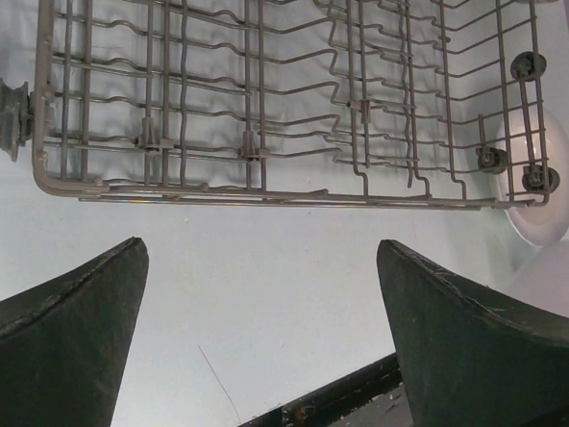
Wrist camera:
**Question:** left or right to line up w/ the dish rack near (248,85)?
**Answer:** Left

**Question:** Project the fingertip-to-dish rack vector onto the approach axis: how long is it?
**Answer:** 22.1 cm

